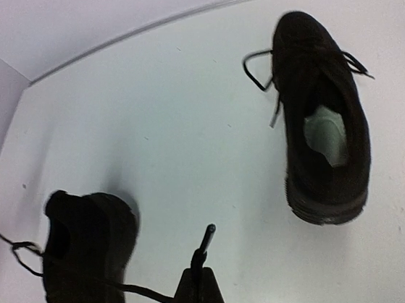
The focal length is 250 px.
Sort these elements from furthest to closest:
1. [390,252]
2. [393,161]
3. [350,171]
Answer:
1. [393,161]
2. [390,252]
3. [350,171]

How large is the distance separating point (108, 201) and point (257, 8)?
41.6cm

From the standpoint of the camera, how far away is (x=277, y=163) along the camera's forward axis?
28.8 cm

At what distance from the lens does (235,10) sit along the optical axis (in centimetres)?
42.7

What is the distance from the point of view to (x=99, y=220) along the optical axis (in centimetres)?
27.2

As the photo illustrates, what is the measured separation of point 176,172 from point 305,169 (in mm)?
186

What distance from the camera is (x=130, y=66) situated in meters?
0.476

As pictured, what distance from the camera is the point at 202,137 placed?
341mm

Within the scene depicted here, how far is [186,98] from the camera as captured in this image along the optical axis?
1.247 ft

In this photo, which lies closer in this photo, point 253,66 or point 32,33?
point 253,66

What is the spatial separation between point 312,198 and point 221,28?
13.79 inches

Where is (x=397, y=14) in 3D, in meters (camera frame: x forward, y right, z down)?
(0.294, 0.338, -0.237)

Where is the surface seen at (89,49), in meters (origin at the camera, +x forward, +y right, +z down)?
(0.635, -0.328, -0.298)

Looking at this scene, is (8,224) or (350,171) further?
(8,224)

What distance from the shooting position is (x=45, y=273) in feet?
0.777

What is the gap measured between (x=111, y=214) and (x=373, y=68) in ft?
1.320

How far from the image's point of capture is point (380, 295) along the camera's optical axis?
183 millimetres

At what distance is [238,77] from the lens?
35.9 cm

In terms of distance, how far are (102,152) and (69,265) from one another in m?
0.216

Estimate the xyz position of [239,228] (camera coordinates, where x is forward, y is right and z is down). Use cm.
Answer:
(27.5, 4.2, 8.8)

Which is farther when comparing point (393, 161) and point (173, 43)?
point (173, 43)

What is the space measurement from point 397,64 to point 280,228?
28.6 centimetres

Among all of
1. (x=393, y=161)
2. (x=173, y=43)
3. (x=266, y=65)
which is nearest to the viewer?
(x=393, y=161)
